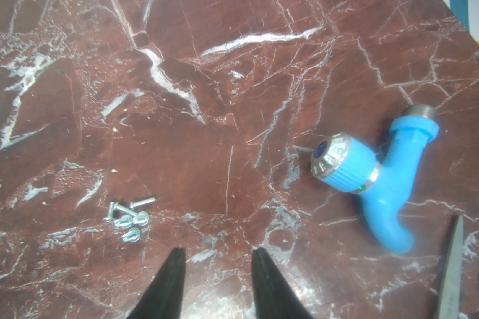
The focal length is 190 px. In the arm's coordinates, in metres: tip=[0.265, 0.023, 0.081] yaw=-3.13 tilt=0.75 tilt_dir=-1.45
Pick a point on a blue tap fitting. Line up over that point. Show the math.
Blue tap fitting: at (346, 165)
Going straight down, the gripper lands at: (226, 237)
Error right in the picture ≈ 0.087 m
Error up in the picture ≈ 0.051 m
Picture right, in the arm's axes = (cos(yaw), sin(yaw)) = (cos(-3.13), sin(-3.13)) = (-1.000, -0.012)
Picture up, in the arm's axes = (-sin(yaw), cos(yaw)) = (0.012, -1.000)
Move = error right × picture right + error up × picture up = 0.087 × (-1.000, -0.012) + 0.051 × (0.012, -1.000) = (-0.086, -0.052) m
Target = tip + move = (0.265, 0.023) + (-0.086, -0.052) = (0.179, -0.029) m
Distance to move = √((-0.086)² + (-0.052)²) = 0.100 m
Lined up already (within 0.02 m)? 0.100 ≥ 0.02, so no
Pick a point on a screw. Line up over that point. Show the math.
Screw: at (132, 236)
Going straight down, the gripper lands at: (226, 237)
Error right in the picture ≈ -0.084 m
Error up in the picture ≈ -0.001 m
Picture right, in the arm's axes = (cos(yaw), sin(yaw)) = (cos(-3.13), sin(-3.13)) = (-1.000, -0.012)
Picture up, in the arm's axes = (-sin(yaw), cos(yaw)) = (0.012, -1.000)
Move = error right × picture right + error up × picture up = -0.084 × (-1.000, -0.012) + (-0.001) × (0.012, -1.000) = (0.084, 0.002) m
Target = tip + move = (0.265, 0.023) + (0.084, 0.002) = (0.349, 0.025) m
Distance to move = √(0.084² + 0.002²) = 0.084 m
Lined up already (within 0.02 m)? 0.084 ≥ 0.02, so no
